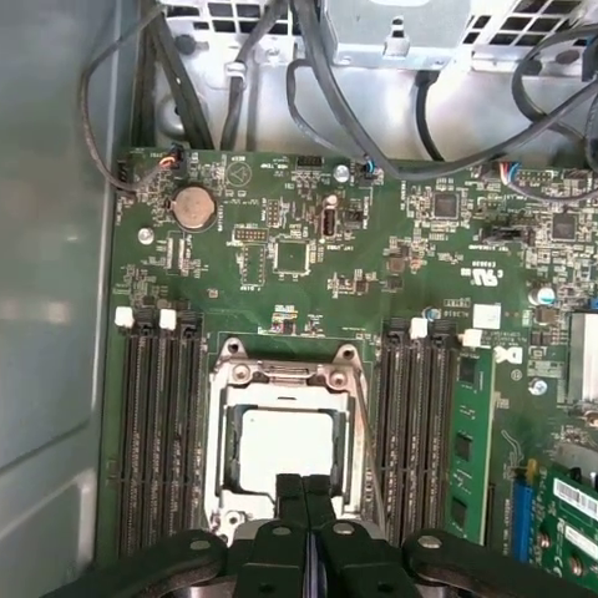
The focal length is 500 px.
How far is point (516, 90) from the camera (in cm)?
22.9
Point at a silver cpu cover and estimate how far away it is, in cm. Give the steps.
Position in the image: (282, 416)
Opposite edges: (207, 438), (364, 447)
Span in the image = sqrt((364 - 207)^2 + (447 - 438)^2) = 157 px
Physical span: about 7.6 cm
Distance = focal length * physical span / span in the image = 500 * 7.6 / 157 = 24.2 cm
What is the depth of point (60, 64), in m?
0.18
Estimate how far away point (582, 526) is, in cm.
19.0
